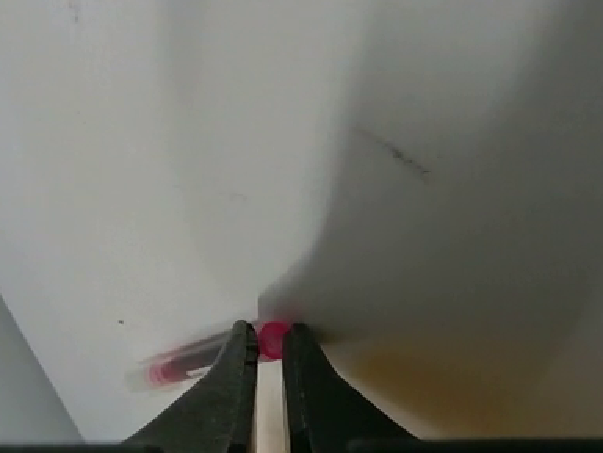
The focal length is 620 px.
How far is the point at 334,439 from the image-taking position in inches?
3.00

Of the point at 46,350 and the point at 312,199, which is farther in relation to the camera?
the point at 46,350

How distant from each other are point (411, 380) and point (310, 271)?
0.031 metres

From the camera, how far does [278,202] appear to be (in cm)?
11.8

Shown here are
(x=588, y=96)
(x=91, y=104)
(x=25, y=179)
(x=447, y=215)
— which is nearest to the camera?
(x=588, y=96)

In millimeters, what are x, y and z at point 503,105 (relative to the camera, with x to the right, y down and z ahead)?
(24, -14, 74)

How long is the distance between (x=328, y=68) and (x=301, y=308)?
0.065m

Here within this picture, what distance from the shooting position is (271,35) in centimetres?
9.1

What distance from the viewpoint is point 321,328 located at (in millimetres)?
139

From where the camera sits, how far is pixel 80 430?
0.580 meters

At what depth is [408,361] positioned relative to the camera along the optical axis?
125 mm

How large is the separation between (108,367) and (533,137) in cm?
28.1

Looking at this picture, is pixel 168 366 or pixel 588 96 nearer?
pixel 588 96

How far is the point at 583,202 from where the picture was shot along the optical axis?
0.249ft

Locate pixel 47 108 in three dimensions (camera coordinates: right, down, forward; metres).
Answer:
(-0.065, -0.030, 0.157)

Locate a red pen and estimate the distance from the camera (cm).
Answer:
[184,362], 22.4 cm

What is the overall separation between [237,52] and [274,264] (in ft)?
0.166

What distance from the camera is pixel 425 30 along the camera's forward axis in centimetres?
7.4
